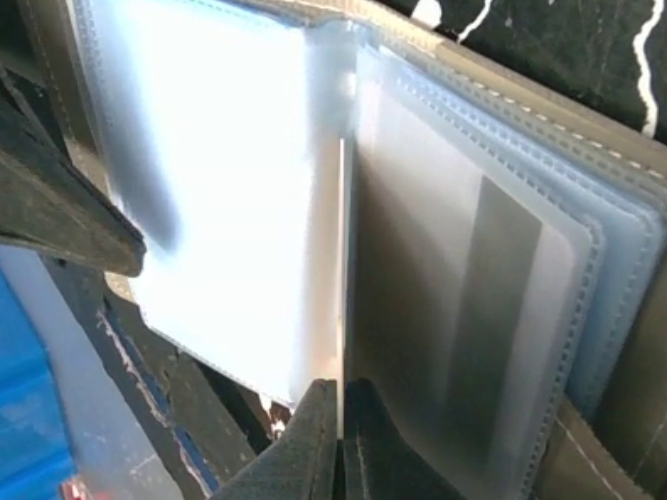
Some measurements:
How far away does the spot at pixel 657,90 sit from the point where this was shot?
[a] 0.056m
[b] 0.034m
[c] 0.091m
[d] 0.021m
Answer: c
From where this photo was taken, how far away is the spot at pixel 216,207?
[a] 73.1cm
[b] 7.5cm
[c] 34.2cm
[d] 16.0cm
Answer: d
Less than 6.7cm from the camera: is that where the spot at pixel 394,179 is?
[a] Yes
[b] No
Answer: b
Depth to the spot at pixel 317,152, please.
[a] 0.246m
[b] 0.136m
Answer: b
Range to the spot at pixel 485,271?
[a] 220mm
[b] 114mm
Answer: b
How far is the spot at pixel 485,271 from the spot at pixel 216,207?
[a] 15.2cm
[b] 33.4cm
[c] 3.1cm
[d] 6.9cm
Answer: d
